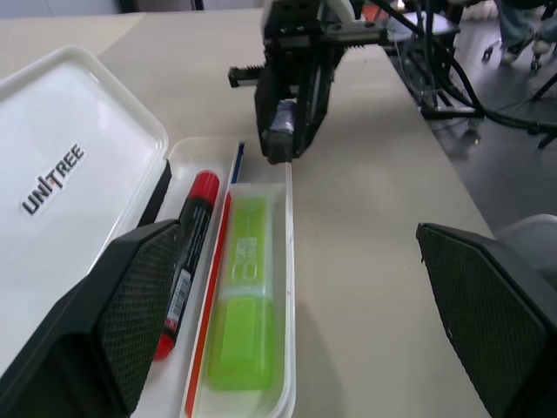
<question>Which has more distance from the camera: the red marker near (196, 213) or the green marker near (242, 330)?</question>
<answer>the red marker</answer>
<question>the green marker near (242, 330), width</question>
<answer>1.0 inches</answer>
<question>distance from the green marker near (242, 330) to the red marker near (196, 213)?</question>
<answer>3.0 inches</answer>
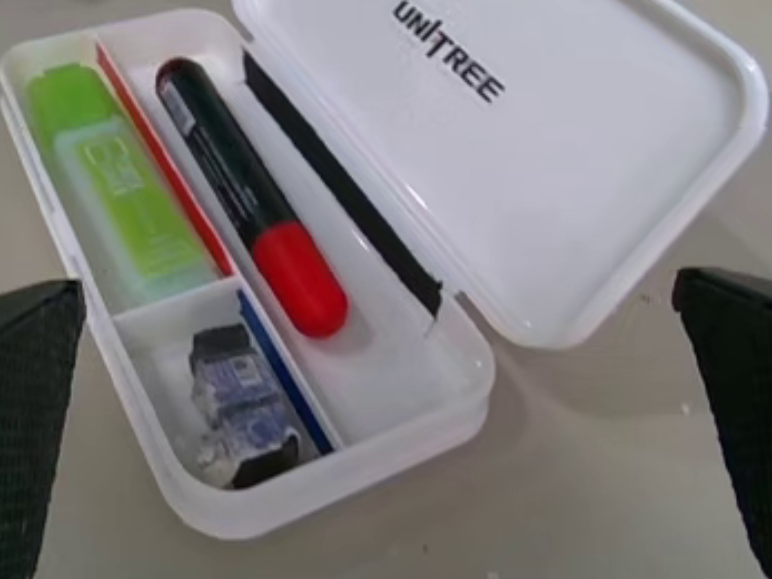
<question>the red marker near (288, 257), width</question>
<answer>0.7 inches</answer>
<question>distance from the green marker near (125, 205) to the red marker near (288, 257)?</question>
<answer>2.1 inches</answer>
